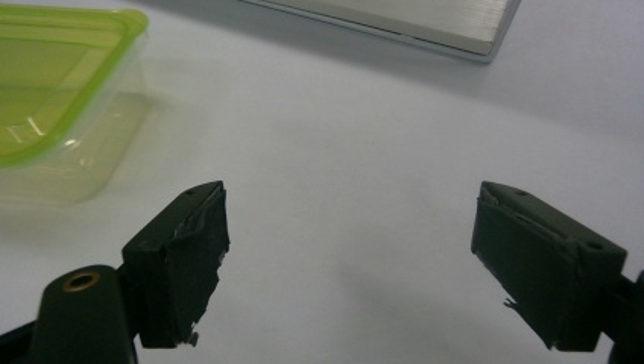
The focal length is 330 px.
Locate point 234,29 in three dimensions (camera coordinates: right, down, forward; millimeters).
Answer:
(-68, -119, 258)

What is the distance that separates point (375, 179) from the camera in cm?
17.4

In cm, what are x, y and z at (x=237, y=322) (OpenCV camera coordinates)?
(-3.5, 5.9, 13.8)

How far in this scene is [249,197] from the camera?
0.17m

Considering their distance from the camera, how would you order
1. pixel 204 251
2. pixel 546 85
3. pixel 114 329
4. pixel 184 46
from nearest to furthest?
pixel 114 329
pixel 204 251
pixel 546 85
pixel 184 46

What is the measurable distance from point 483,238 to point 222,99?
17.9cm

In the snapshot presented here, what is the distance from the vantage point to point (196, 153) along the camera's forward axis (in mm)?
189

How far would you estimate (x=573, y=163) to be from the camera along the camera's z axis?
6.87 inches

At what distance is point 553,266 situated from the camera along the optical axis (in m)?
0.07

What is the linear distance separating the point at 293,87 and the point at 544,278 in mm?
182

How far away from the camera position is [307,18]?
0.26 m

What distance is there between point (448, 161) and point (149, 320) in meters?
0.16

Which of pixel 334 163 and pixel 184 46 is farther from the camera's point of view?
pixel 184 46

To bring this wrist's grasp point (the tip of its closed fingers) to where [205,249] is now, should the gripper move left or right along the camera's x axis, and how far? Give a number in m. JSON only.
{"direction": "left", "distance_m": 0.037}

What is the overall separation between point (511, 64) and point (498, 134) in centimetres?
6.7

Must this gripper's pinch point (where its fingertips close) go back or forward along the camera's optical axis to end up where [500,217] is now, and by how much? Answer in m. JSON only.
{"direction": "back", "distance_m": 0.032}

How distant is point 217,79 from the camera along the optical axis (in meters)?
0.23

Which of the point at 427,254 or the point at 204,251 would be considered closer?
the point at 204,251

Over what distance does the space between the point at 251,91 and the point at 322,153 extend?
0.07 meters

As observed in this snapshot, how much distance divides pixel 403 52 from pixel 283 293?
0.18 m

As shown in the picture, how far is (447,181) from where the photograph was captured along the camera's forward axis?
0.17m

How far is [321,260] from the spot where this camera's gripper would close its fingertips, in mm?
50

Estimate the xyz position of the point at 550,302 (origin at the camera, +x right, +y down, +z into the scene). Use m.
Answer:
(0.047, 0.025, 0.067)

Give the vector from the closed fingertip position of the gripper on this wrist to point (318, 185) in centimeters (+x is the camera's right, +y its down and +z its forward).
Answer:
(-1.1, -0.4, 6.1)

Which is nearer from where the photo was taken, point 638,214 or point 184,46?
point 638,214

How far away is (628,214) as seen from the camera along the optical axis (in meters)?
0.16

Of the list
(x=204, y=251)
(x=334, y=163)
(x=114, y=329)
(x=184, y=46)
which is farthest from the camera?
(x=184, y=46)
